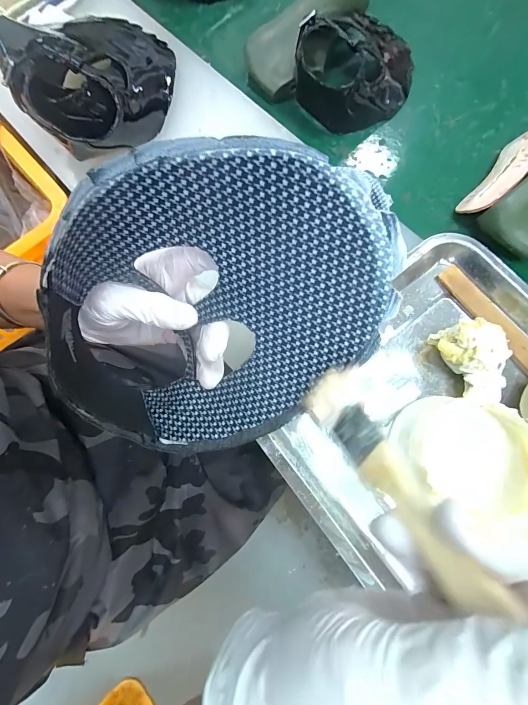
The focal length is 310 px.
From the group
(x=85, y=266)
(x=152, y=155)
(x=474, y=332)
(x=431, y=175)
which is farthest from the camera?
(x=431, y=175)

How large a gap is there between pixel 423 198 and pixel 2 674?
556 mm

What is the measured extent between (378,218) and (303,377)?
0.306 ft

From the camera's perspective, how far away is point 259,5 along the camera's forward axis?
1.711ft

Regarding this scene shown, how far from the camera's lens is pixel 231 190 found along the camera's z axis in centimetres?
15.4

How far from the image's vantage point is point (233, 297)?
0.185 m

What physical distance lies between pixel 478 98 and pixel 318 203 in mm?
478

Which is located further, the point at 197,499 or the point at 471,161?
the point at 471,161

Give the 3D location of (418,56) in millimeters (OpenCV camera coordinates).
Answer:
(233, -444, 471)

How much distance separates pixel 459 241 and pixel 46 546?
1.389 ft

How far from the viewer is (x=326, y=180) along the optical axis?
146 millimetres

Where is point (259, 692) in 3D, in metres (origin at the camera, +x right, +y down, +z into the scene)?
(-0.001, 0.123, 0.111)

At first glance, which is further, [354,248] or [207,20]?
[207,20]

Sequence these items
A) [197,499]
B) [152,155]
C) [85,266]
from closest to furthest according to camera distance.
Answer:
[152,155] < [85,266] < [197,499]

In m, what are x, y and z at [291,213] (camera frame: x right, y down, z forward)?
(0.014, -0.068, 0.155)

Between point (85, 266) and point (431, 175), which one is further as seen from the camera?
point (431, 175)

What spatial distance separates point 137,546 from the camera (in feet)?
1.019

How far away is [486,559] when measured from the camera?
8.8 cm

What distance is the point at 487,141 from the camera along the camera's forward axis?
417 millimetres

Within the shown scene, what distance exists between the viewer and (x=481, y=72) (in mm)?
441

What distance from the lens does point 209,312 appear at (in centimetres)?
20.0

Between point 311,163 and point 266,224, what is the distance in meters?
0.034

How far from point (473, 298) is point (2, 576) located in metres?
0.415
